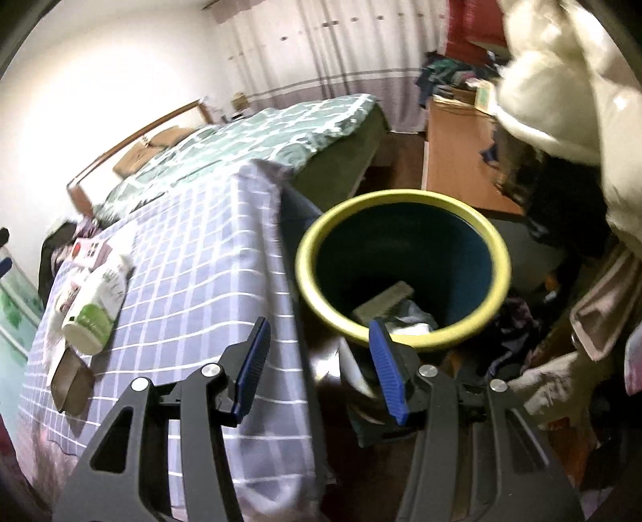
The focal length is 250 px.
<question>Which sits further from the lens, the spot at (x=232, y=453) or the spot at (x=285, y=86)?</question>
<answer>The spot at (x=285, y=86), it's more distant.</answer>
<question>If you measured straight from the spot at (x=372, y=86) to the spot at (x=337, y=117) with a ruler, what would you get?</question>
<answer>Around 158 centimeters.</answer>
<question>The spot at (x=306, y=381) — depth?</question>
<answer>Depth: 19 centimeters.</answer>
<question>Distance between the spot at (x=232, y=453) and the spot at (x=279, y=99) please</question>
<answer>roughly 344 centimeters</answer>
